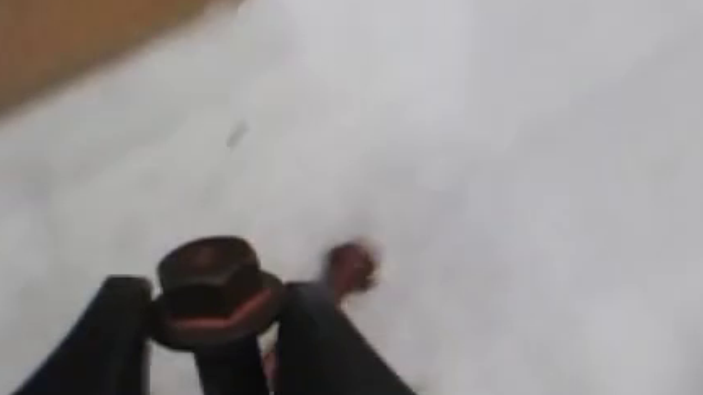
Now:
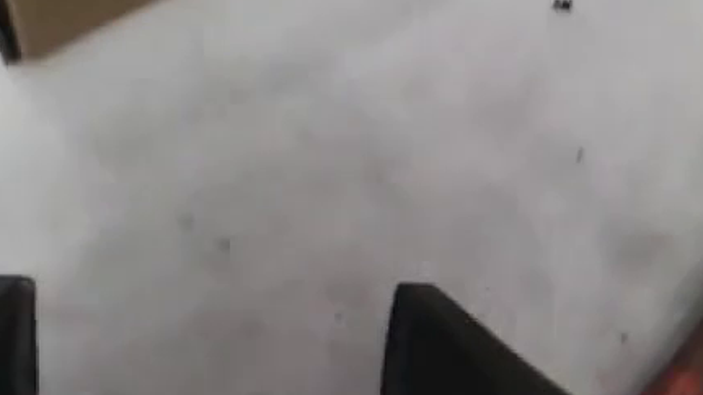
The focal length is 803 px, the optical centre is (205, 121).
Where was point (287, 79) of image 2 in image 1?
[66, 169]
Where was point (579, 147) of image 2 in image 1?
[238, 210]
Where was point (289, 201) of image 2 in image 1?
[66, 246]
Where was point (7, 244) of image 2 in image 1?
out of view
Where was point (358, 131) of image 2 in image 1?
[109, 201]
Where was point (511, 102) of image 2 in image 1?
[200, 183]
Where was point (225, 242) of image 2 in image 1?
[25, 272]
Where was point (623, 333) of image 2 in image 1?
hidden
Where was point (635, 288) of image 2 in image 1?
hidden
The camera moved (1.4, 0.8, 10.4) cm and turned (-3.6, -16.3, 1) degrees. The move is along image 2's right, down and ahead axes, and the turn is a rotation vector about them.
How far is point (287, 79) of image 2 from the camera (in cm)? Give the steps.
Same point in image 1: (66, 169)
Lens distortion: small
Corrected for the turn = (66, 169) rotated by (3.6, 16.3, -1) degrees = (297, 118)
Parallax in y = 118 - 79 = 39 px
Pixels from centre = 118 - 121 = -3 px
Depth = (focal length * move down - pixels from centre * move ahead) / parallax = (803 * 0.8 - (-3) * 10.4) / 39 = (642.4 - (-31.2)) / 39 = 673.6 / 39 = 17.3 cm
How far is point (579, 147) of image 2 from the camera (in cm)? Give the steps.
Same point in image 1: (238, 210)
Lens distortion: small
Corrected for the turn = (238, 210) rotated by (3.6, 16.3, -1) degrees = (477, 160)
Parallax in x = 477 - 579 = -102 px
Pixels from centre = 477 - 205 = 272 px
Depth = (focal length * move right - pixels from centre * move ahead) / parallax = (803 * 1.4 - 272 * 10.4) / (-102) = (1124.2 - 2828.8) / (-102) = -1704.6 / (-102) = 16.7 cm
